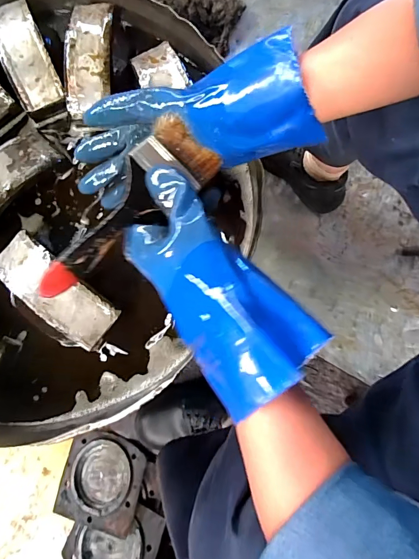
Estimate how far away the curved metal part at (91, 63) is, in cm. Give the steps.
Edge pixels: (82, 5), (79, 123)
Actual size ≈ 15.6 cm
Apparent size = √((82 - 79)² + (123 - 5)²) = 118 px
Focal length ≈ 370 px
Distance = focal length × actual size / apparent size = 370 × 15.6 / 118 = 48.9 cm
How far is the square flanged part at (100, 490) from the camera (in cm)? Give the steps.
Edge pixels: (117, 435), (88, 525)
Actual size ≈ 18.8 cm
Apparent size = √((117 - 88)² + (525 - 435)²) = 95 px
Distance = focal length × actual size / apparent size = 370 × 18.8 / 95 = 73.2 cm
